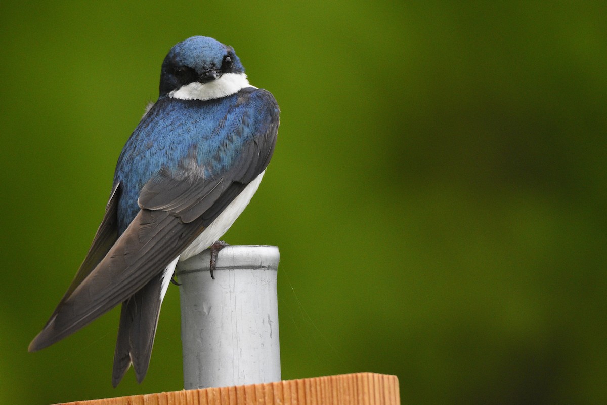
Determine the physical width of the bird at pixel x=172, y=194. [cm] Answer in JSON.
Answer: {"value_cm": 5.2}
Distance from the bird at pixel x=172, y=194 to the galvanized pipe at pixel x=230, y=317, in cm? Answer in JSON.
Answer: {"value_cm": 11.1}
Roughly how long would you say the bird at pixel x=172, y=194 is, in cm? Answer in JSON.
Answer: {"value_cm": 14.1}
